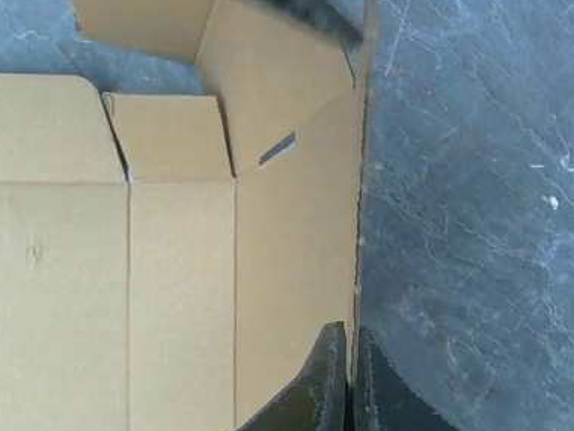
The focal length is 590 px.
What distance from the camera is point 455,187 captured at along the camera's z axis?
33.3cm

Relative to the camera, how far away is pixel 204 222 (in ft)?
1.10

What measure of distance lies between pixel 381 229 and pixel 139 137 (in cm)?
14.0

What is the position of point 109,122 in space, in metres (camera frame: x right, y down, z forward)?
(-0.095, -0.050, 0.338)

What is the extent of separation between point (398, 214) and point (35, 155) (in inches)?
7.93

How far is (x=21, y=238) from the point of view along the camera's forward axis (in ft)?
1.11

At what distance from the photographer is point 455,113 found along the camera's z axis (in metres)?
0.34

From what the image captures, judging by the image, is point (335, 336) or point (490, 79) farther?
point (490, 79)

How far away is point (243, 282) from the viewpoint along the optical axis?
0.32 meters

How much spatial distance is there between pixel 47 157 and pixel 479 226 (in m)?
0.24

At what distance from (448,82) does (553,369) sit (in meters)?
0.18

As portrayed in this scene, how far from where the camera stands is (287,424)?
85 millimetres

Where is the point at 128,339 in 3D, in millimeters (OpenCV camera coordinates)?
(-86, 69, 331)

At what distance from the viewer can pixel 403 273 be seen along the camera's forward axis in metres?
0.33

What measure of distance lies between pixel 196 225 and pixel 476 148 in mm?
165

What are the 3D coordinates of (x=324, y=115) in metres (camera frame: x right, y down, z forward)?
(0.011, -0.029, 0.172)

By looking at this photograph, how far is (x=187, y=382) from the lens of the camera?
0.33 m

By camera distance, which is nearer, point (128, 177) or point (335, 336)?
point (335, 336)

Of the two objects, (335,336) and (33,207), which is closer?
(335,336)

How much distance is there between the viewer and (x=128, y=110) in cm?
32.4

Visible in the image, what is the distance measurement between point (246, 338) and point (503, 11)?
0.776ft
